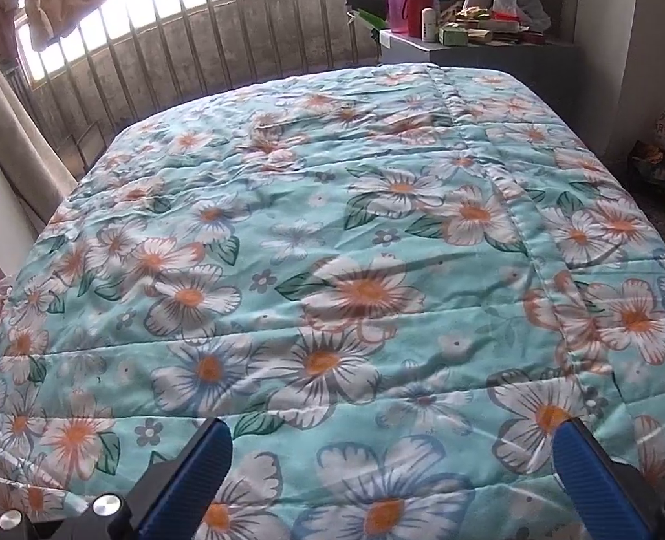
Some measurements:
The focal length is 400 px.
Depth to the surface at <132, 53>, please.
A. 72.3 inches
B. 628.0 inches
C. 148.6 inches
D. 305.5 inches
A. 72.3 inches
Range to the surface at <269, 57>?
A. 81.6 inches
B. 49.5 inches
A. 81.6 inches
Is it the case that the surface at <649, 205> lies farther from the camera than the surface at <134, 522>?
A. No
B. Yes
B. Yes
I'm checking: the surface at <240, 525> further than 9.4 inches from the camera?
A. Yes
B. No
B. No
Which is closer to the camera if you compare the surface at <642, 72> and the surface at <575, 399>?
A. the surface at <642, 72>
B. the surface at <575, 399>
B. the surface at <575, 399>
